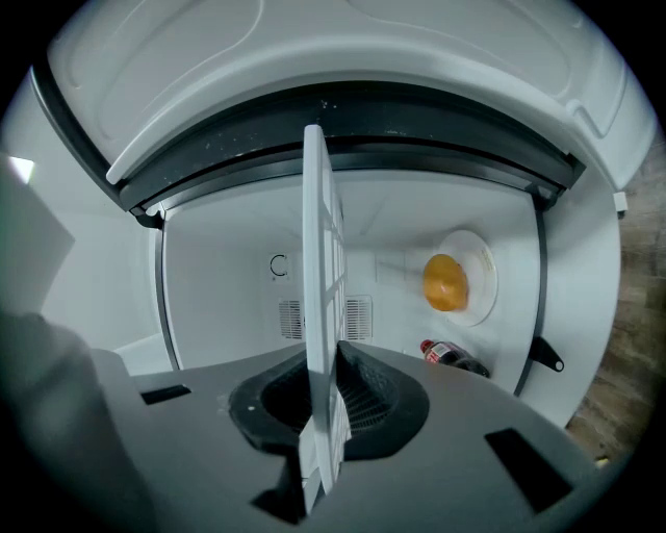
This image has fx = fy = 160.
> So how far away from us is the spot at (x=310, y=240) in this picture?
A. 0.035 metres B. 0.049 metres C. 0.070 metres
C
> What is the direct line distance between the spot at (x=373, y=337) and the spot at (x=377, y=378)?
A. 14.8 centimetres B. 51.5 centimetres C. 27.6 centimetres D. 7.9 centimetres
C
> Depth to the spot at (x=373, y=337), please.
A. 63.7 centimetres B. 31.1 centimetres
B
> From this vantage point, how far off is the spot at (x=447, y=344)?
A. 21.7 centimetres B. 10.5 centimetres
A
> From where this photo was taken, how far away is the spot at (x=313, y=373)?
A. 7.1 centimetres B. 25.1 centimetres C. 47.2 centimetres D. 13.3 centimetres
A
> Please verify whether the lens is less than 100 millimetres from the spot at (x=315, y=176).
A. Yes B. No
A
